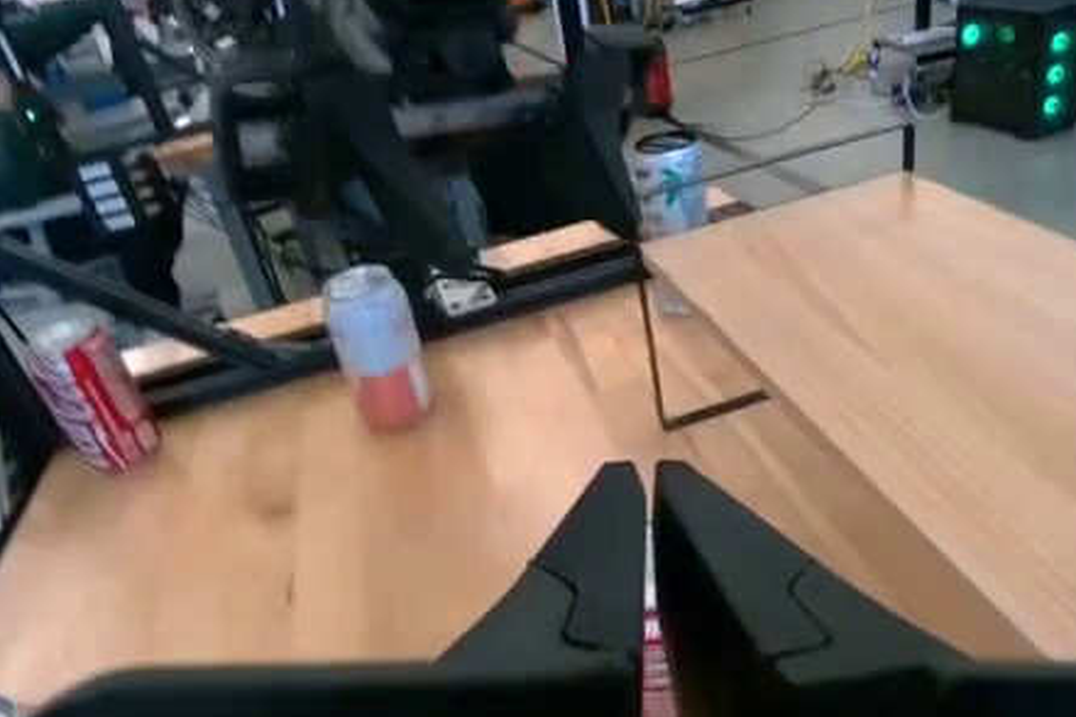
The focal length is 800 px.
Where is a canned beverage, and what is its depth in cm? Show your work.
Position in the image: (79, 370)
Opposite edges: (54, 322), (127, 468)
Size in the image = √((127 - 54)² + (468 - 322)²) = 163 px
Real size ≈ 13.3 cm
Depth = focal length × real size / size in the image = 800 × 13.3 / 163 = 65.3 cm
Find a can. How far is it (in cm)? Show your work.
Position in the image: (372, 329)
Opposite edges: (339, 359), (417, 335)
Size in the image = √((417 - 339)² + (359 - 335)²) = 82 px
Real size ≈ 6.3 cm
Depth = focal length × real size / size in the image = 800 × 6.3 / 82 = 61.5 cm
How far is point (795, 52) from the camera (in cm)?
456.2
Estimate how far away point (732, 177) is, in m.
3.214
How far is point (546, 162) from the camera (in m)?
0.345
